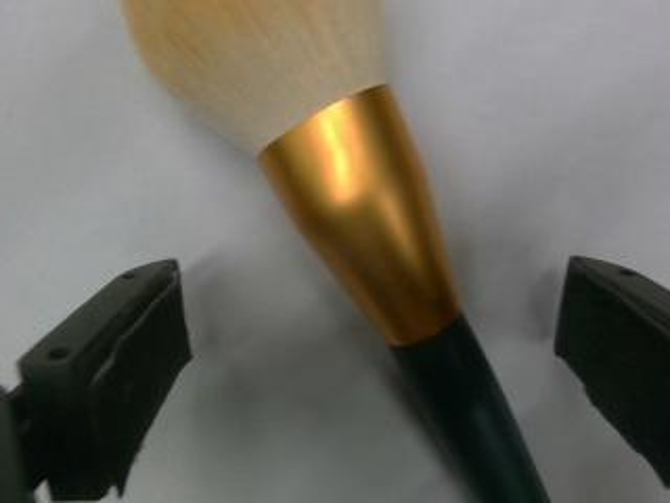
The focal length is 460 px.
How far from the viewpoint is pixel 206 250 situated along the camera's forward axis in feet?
0.34

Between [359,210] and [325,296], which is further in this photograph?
[325,296]

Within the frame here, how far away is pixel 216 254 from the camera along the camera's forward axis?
0.342 ft

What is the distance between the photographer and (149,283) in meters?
0.08

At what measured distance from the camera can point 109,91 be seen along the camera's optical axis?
10.2cm

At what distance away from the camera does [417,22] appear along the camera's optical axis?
0.329ft

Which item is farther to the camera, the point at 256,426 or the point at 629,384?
the point at 256,426

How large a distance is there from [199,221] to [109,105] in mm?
33

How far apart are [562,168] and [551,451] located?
6.6 cm

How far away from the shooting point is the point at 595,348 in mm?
79

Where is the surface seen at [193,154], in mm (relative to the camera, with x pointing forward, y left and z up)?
(103, 32, 22)

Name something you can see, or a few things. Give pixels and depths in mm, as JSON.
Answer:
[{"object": "large makeup brush", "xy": [354, 198], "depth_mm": 82}]

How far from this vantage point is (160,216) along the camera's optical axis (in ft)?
0.34

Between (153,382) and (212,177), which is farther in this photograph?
(212,177)

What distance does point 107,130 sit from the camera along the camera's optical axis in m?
0.10

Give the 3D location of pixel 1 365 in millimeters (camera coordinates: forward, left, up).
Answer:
(107, 80, -27)

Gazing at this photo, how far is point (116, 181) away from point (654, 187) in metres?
0.12
